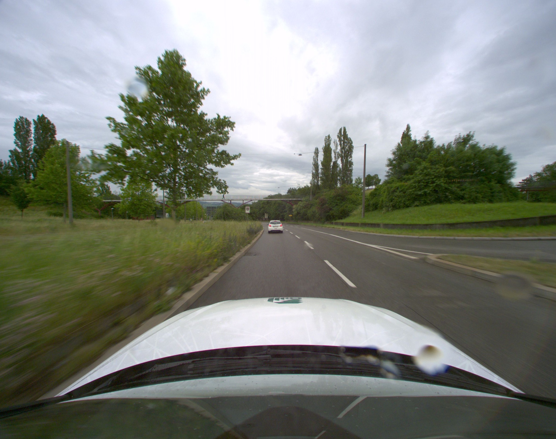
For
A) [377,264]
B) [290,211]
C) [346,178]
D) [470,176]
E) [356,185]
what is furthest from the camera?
[290,211]

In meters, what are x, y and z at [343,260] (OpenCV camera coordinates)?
(2.28, 1.54, 7.75)

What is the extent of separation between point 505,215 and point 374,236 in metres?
8.64

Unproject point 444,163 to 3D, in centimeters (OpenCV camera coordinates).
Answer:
(1725, -578, 2200)

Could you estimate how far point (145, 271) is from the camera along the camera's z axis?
350cm

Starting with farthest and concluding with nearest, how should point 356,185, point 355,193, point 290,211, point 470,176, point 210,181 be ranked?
point 290,211 → point 356,185 → point 355,193 → point 470,176 → point 210,181

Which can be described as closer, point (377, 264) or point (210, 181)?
point (377, 264)

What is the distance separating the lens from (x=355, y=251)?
31.8 ft

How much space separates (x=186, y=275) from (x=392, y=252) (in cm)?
852

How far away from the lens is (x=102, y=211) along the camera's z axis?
74.0 metres

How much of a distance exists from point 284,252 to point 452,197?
2140 centimetres

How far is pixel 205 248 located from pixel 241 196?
6128cm

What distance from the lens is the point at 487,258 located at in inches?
260

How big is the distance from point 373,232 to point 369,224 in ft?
15.2

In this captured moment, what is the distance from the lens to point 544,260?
6.86 m

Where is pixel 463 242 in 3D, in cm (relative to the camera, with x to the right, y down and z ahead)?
(1014, 133, 1160)

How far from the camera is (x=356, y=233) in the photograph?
71.1 feet

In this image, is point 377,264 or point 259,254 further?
point 259,254

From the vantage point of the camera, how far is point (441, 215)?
17.9 meters

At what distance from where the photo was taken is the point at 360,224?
26.0 meters

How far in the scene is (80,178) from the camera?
30344 millimetres

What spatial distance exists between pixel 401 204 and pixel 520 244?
15.0 m

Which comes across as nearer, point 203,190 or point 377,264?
point 377,264
